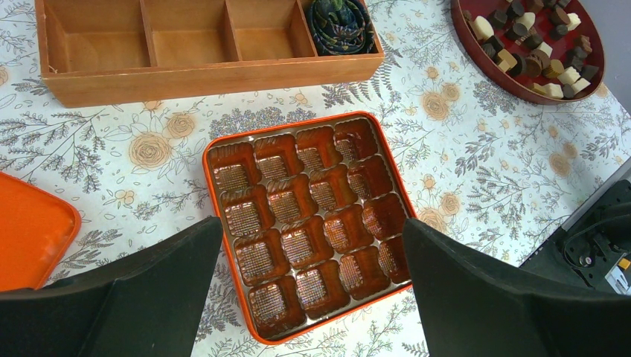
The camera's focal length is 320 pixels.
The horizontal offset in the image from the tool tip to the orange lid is 0.238 metres left.
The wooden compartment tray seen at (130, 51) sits 0.324 metres from the gripper's fingertips.
